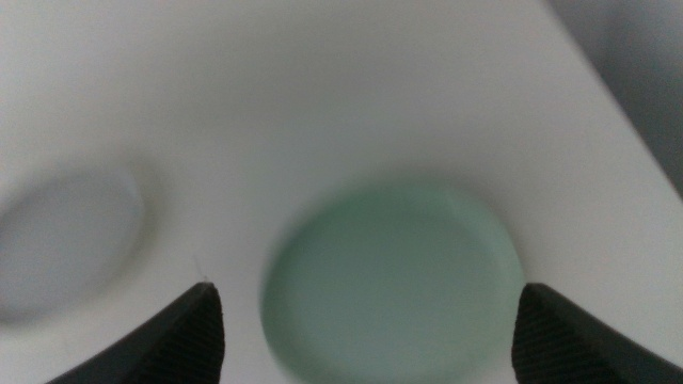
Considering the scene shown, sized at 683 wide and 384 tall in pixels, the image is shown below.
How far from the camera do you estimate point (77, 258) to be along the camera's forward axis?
1.468ft

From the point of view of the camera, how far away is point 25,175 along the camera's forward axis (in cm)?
54.6

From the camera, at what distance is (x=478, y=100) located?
449 mm

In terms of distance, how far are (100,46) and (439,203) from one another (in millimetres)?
473

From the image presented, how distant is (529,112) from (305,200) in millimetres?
212

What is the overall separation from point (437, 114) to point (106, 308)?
337 millimetres

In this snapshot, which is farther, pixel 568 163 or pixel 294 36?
pixel 294 36

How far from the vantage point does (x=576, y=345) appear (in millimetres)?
89

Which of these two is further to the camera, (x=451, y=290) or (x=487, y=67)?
(x=487, y=67)

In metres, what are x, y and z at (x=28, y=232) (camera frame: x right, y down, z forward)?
(-0.305, 0.037, 0.483)

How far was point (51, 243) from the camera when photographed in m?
0.467

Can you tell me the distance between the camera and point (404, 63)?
1.654ft

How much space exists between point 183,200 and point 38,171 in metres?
0.204

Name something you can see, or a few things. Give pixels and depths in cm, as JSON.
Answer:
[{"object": "mint bowl", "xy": [394, 280], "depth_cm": 36.0}]

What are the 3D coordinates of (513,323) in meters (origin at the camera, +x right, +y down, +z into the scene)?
(0.118, 0.085, 0.319)

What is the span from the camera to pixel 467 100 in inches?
17.78

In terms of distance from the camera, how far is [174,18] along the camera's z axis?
58.4 centimetres

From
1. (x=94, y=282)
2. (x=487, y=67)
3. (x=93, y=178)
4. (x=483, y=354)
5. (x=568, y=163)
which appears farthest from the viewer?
(x=93, y=178)
